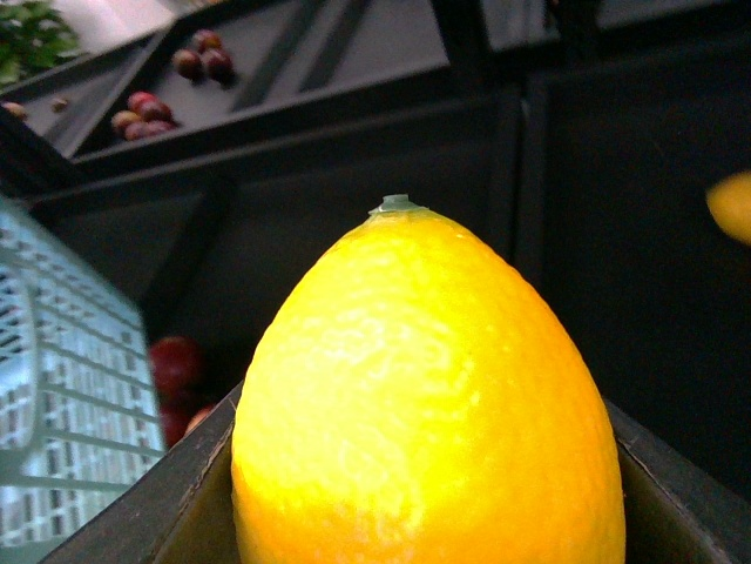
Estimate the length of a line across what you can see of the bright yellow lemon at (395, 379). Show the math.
Real size ≈ 5.5 cm
Edges: (245, 379), (591, 379)
Size in the image = 591 - 245 = 346 px
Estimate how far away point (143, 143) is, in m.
1.11
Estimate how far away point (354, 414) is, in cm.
6.2
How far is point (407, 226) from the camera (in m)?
0.08
